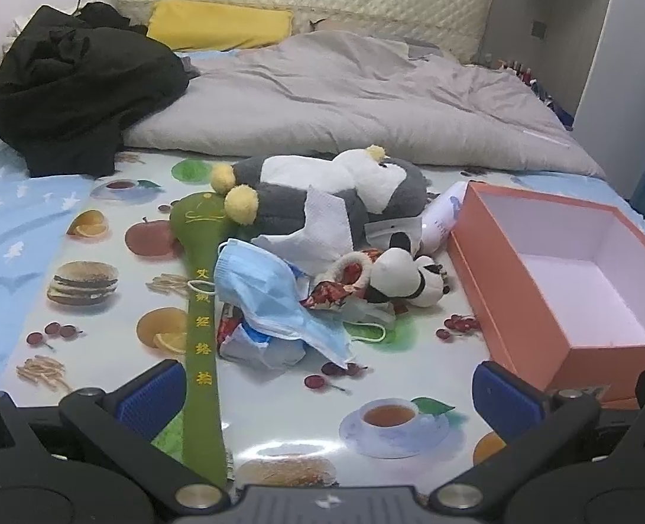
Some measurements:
Operator: How do the black jacket at column 77, row 86 and the printed mat at column 107, row 317 compare, which is closer to the camera?
Robot: The printed mat
Operator: Is the small panda plush at column 405, row 275 nearer to the point the photo was taken from than the yellow pillow at column 219, row 24? (Y/N)
Robot: Y
Operator: In this picture, how far from the camera is the blue face mask at column 272, row 298?
Robot: 44.6 cm
Operator: Could you estimate how far the empty orange box at column 627, row 357 is from the camera?
Robot: 36.5 cm
Operator: Depth of the grey duvet at column 349, row 97 from the viewer?
Robot: 102.0 cm
Operator: What's the as-the-crow-flies distance from the printed mat at column 107, row 317 to the yellow pillow at column 219, row 24?
Robot: 160.5 cm
Operator: The green massage hammer at column 201, row 304 is how far from the camera?
Robot: 47.5 cm
